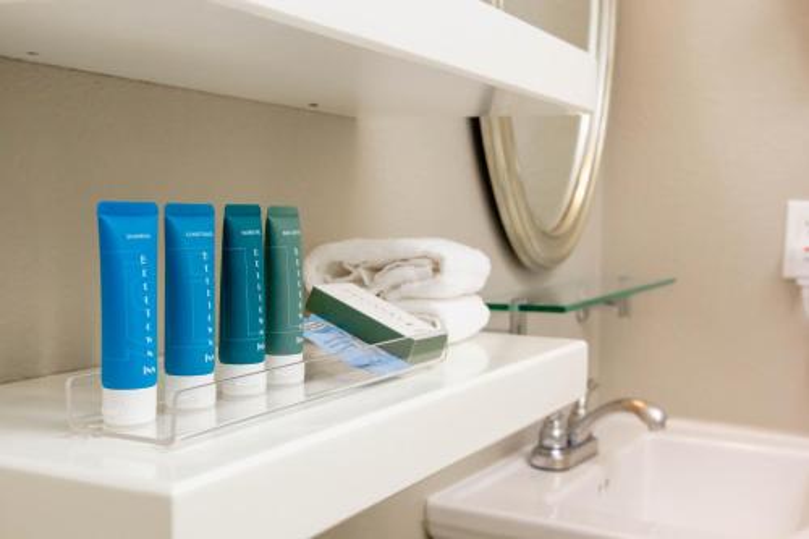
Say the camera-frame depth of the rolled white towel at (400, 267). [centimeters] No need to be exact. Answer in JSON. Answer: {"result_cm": 106}
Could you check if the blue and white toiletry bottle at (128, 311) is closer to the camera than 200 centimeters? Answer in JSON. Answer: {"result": true}
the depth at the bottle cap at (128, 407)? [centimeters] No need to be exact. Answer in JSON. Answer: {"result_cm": 79}
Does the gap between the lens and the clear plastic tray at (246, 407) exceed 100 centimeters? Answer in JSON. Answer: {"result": false}
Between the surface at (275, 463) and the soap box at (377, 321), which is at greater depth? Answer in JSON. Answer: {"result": "soap box at (377, 321)"}
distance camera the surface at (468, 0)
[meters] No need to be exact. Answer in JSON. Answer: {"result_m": 0.92}
